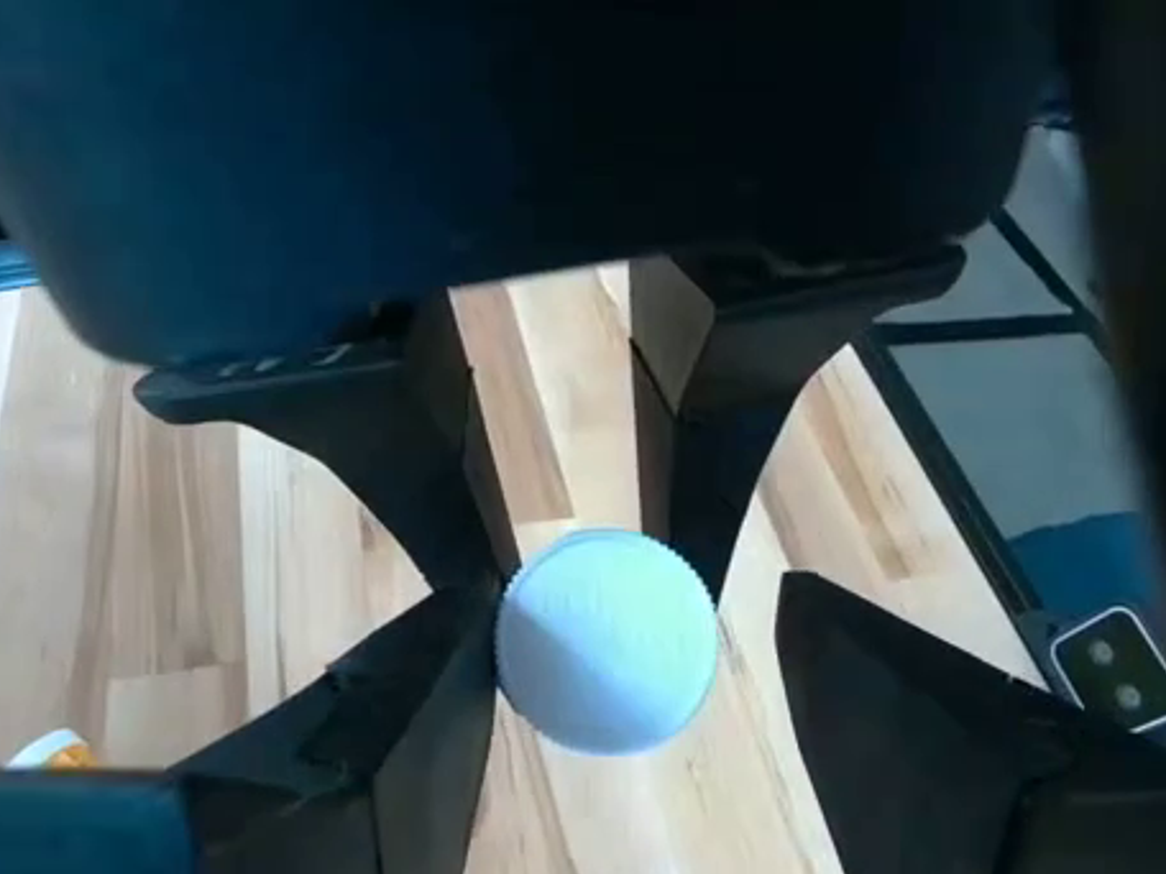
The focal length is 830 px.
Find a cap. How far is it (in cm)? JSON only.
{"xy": [604, 642], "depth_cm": 9.6}
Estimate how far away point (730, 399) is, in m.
0.108
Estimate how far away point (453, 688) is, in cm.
7.8
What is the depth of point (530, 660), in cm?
9.6
